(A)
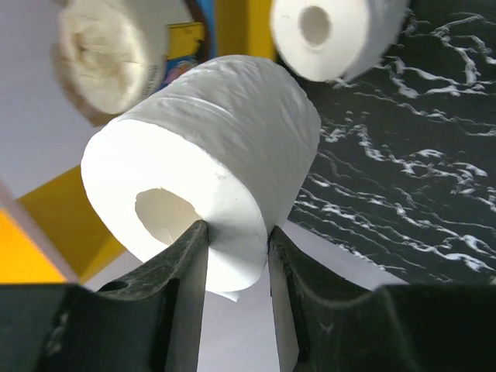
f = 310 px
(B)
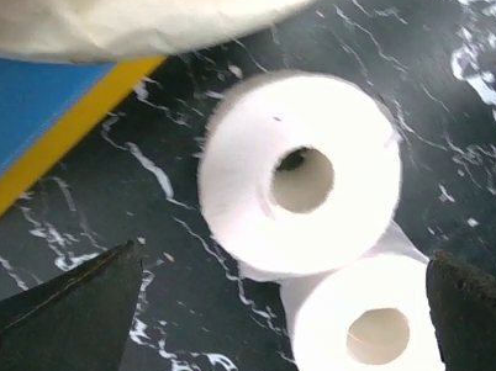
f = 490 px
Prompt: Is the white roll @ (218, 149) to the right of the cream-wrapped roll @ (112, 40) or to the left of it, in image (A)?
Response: right

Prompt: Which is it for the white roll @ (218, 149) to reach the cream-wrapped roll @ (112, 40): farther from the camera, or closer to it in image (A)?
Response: farther

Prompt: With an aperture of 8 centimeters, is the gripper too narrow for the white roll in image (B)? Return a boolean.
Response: true

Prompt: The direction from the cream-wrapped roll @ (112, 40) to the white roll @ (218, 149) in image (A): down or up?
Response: down

